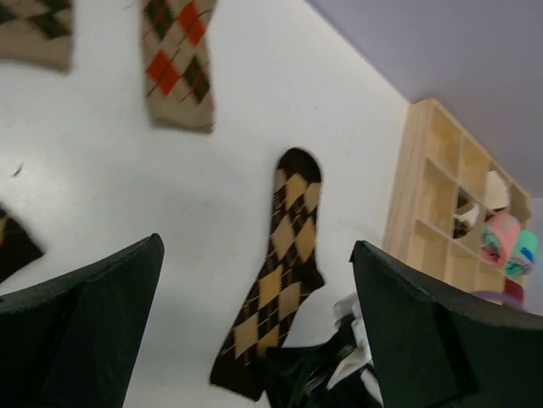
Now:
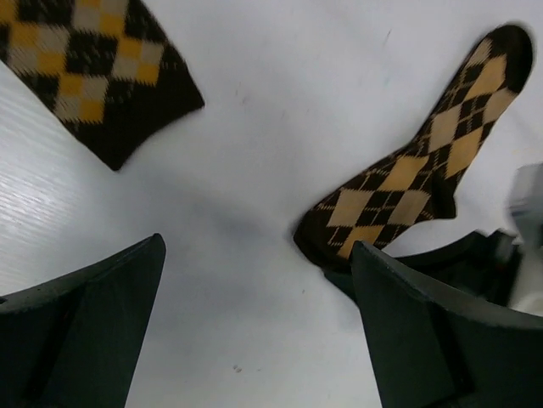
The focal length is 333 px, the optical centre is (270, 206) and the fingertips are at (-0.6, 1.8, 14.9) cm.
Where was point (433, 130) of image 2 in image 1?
[276, 244]
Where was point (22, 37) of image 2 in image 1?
out of view
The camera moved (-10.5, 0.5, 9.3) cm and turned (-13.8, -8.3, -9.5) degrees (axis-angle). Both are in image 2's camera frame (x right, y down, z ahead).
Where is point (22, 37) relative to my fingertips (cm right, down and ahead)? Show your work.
Match in image 1: out of view, so can't triangulate
Estimated depth ~ 16.6 cm
Right of the camera ~ -12.5 cm
Down from the camera ~ -8.5 cm
Offset = (right, down, depth) - fingertips = (-12.5, -8.5, 16.6) - (-0.6, 1.8, 14.9) = (-11.9, -10.3, 1.7) cm
Between the fingers? no
